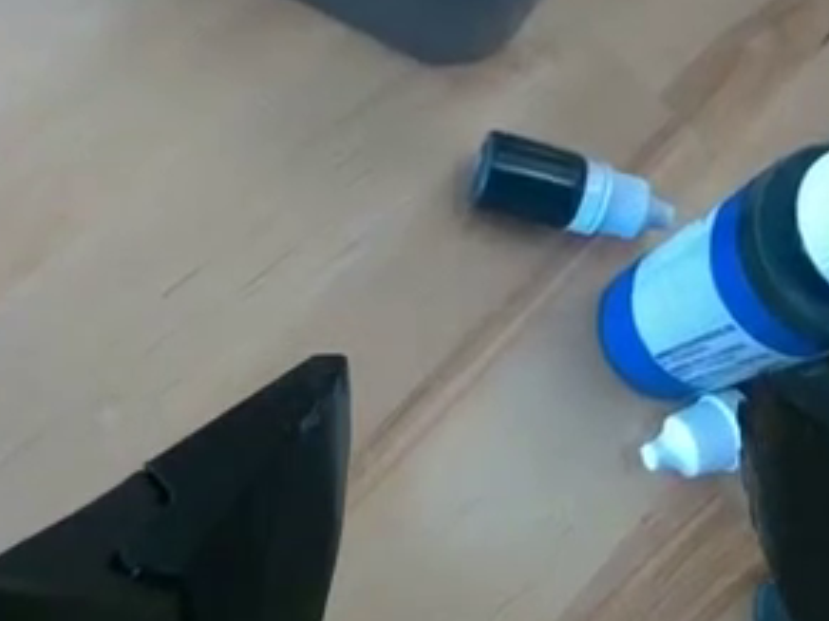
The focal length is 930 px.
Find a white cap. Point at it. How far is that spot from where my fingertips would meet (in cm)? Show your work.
Where the fingertips would meet: at (555, 401), depth ≈ 11.0 cm
White cap: at (693, 448), depth ≈ 21.0 cm
Ahead = object depth - fingertip depth = 21.0 - 11.0 = 10.0 cm
Right of the fingertips ≈ 4.1 cm
Down from the fingertips ≈ 2.8 cm
Distance = √(ahead² + right² + down²) = √(10.0² + 4.1² + 2.8²) = 11.2 cm
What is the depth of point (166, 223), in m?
0.208
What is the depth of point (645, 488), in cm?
21.7
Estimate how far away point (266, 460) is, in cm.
7.6
